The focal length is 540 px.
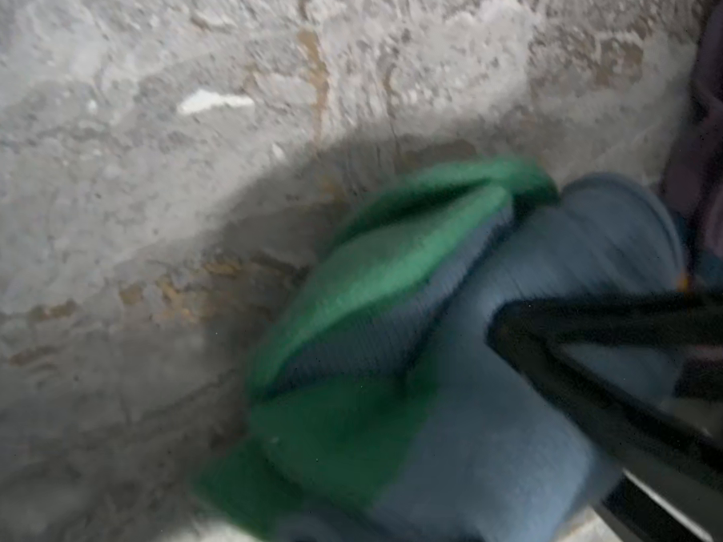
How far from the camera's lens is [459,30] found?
14.2 cm

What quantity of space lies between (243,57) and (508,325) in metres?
0.08

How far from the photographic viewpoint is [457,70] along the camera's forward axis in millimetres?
143

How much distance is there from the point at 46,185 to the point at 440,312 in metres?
0.08

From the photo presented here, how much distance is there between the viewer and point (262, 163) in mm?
123

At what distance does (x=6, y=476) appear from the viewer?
0.11 meters

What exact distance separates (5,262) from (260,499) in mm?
64

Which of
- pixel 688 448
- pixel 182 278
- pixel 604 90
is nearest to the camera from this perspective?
pixel 688 448

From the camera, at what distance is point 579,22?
16.0 centimetres

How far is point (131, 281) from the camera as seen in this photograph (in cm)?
11.4

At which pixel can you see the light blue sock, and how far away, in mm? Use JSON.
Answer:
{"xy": [427, 401], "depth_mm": 115}

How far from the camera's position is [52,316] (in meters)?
0.11

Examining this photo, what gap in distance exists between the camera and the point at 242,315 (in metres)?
0.12

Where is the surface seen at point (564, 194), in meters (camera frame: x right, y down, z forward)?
(0.053, -0.018, 0.135)

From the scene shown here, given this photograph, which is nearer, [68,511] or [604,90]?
[68,511]

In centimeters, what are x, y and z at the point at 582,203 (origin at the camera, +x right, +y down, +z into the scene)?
(5.5, -1.6, 13.0)

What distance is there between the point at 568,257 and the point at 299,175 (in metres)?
0.07

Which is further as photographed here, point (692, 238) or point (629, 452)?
point (692, 238)
